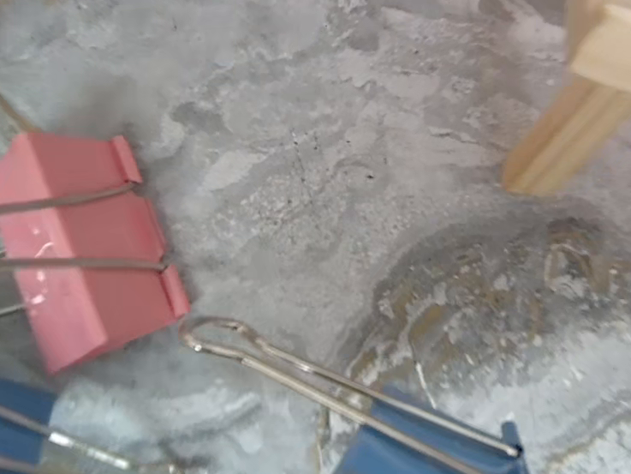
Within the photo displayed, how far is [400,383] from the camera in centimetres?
17.7

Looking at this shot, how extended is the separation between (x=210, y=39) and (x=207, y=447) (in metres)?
0.112

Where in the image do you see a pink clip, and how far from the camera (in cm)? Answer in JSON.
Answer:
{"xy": [84, 245], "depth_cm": 15.7}

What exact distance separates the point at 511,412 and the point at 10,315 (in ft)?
0.474

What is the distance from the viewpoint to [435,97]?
18.5 cm

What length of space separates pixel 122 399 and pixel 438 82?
12.8cm

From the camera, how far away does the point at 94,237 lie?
6.33 inches

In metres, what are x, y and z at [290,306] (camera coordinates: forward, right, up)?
(0.180, -0.005, -0.018)

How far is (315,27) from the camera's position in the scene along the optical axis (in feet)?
0.615

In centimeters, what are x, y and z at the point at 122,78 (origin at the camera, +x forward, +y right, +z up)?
(18.7, -5.5, 4.5)

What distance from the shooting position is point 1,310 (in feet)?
0.591

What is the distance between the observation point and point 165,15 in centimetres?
18.9

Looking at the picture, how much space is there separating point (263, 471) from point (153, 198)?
0.080 meters

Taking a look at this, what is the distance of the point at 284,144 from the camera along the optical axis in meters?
0.184

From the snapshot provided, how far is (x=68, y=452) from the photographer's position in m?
0.178
